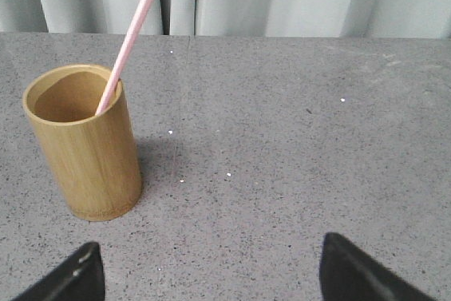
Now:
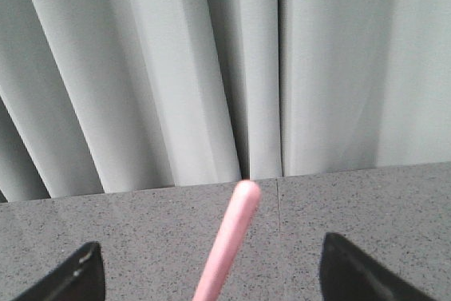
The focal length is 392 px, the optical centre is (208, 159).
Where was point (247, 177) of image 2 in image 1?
[168, 33]
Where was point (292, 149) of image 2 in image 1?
[203, 13]
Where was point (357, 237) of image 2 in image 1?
[235, 74]
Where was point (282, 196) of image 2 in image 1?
[191, 47]
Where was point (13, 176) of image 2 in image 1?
out of view
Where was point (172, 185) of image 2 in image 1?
[106, 32]
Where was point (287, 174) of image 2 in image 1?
[198, 33]
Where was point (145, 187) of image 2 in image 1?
[84, 31]
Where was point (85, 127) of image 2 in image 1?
out of view
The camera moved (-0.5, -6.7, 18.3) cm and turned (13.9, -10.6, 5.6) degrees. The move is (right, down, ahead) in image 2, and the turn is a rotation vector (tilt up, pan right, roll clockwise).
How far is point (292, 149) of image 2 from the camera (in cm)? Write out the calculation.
Match in image 1: (203, 13)
Lens distortion: small
Without the rotation = (203, 13) rotated by (-13.9, 10.6, -5.6) degrees = (265, 111)
Parallax in y = 111 - 149 = -38 px
Pixels from centre = 111 - 159 = -48 px
Depth = (focal length × move down - pixels from centre × move ahead) / parallax = (392 × (-6.7) - (-48) × 18.3) / (-38) = (-2626.4 - (-878.4)) / (-38) = -1748 / (-38) = 46.0 cm
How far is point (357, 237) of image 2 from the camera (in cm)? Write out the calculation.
Match in image 1: (235, 74)
Lens distortion: small
Without the rotation = (235, 74) rotated by (-13.9, 10.6, -5.6) degrees = (304, 164)
Parallax in y = 164 - 237 = -73 px
Pixels from centre = 164 - 159 = 5 px
Depth = (focal length × move down - pixels from centre × move ahead) / parallax = (392 × (-6.7) - 5 × 18.3) / (-73) = (-2626.4 - 91.5) / (-73) = -2717.9 / (-73) = 37.2 cm
